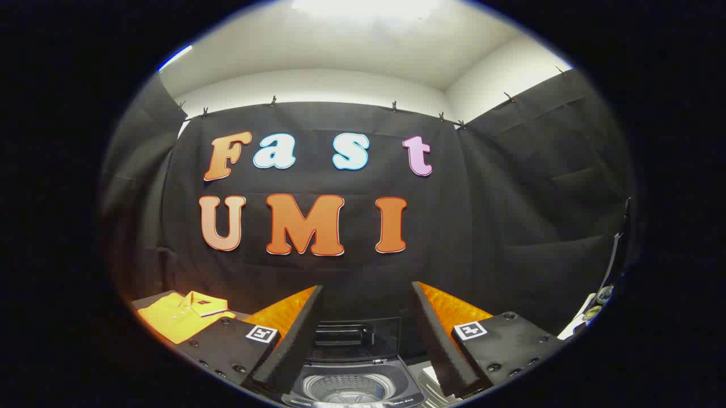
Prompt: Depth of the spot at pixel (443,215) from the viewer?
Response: It's about 1.015 m away.

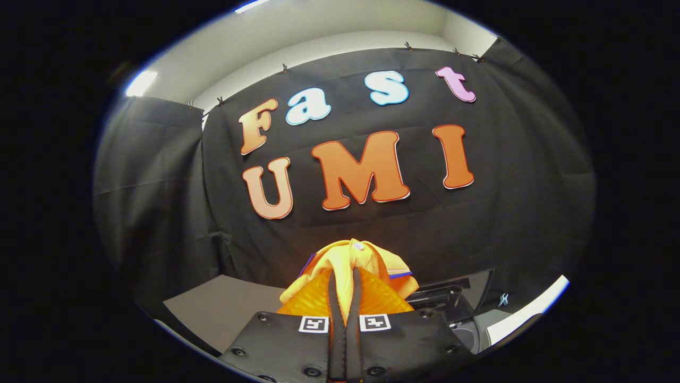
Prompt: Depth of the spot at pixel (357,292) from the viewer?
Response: It's about 0.094 m away.

